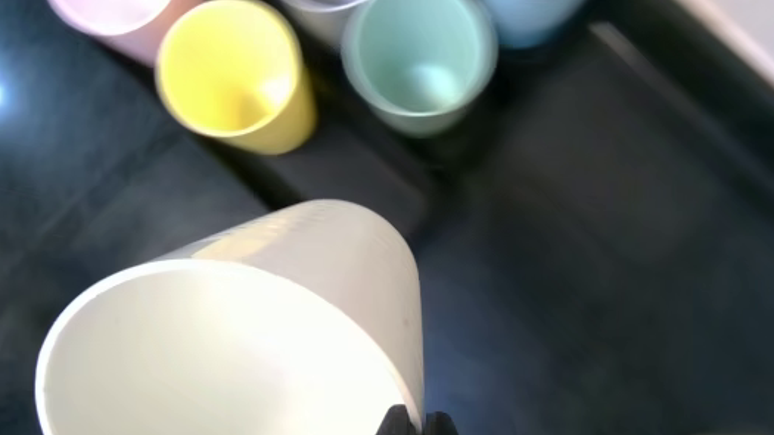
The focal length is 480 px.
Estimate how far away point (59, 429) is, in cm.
9.1
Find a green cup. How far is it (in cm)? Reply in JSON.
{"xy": [420, 40], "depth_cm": 30.1}
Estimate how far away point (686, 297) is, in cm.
32.6
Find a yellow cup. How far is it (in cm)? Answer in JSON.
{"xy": [233, 84], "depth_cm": 31.0}
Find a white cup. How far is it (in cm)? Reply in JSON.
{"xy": [230, 360], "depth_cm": 12.9}
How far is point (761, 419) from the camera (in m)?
0.323
